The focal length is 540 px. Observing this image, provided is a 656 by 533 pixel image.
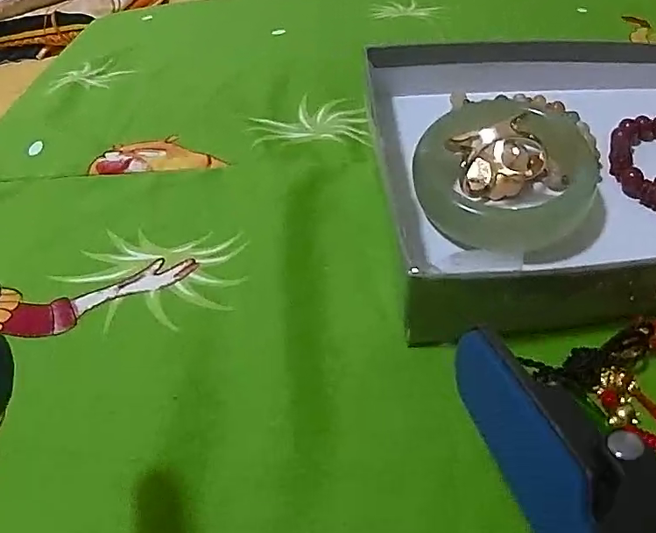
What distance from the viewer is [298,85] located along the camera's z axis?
0.313 meters

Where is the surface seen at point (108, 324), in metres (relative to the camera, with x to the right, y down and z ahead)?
(-0.079, 0.023, 0.185)

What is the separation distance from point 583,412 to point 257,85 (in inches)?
11.13

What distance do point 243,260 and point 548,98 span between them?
200 millimetres

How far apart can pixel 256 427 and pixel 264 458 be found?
1.1 centimetres

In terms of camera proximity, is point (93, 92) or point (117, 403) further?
point (93, 92)

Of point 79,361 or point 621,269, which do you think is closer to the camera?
point 621,269

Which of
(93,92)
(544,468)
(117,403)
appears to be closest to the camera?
(544,468)

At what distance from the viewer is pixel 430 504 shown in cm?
13.8

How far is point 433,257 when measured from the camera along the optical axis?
203 mm

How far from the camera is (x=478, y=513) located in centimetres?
13.5

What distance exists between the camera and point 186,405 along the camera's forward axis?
0.535 ft

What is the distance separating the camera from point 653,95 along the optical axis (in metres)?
0.282

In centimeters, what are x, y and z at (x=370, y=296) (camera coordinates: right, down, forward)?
(1.5, 1.1, 19.3)

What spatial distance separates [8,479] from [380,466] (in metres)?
0.113

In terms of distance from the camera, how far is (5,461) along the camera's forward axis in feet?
0.473

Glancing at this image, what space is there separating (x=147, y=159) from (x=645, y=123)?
0.265 meters

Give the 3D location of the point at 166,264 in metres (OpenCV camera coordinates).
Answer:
(-0.064, 0.000, 0.208)

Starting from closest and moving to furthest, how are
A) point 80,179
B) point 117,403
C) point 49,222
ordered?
1. point 117,403
2. point 49,222
3. point 80,179

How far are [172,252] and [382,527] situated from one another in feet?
0.443

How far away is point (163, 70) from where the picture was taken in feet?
1.134

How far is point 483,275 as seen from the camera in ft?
0.506
